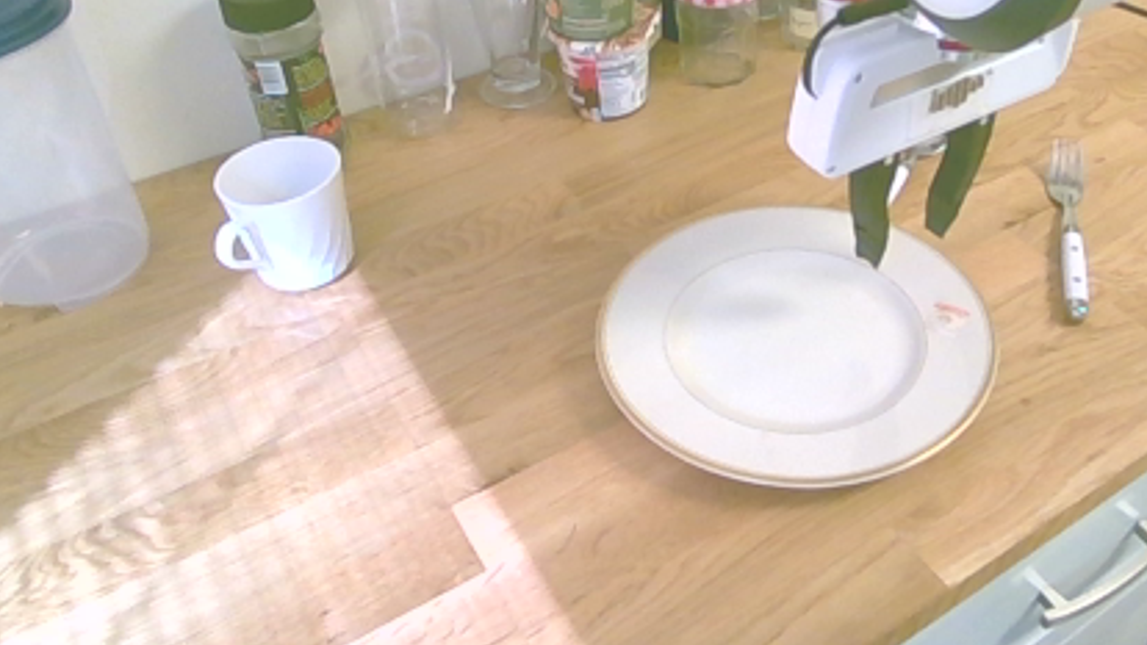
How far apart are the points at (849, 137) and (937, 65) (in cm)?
6.8
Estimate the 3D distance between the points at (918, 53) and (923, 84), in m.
0.027
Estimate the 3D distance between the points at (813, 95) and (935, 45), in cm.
7.4
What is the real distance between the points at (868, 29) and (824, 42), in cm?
3.0
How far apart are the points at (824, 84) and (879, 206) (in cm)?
11.4
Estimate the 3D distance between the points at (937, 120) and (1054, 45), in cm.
9.5
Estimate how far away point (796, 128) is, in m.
0.595
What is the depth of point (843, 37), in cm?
56.6
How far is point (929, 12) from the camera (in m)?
0.452
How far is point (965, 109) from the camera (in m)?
0.638
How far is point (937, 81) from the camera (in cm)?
60.9
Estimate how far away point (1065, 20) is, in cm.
43.1
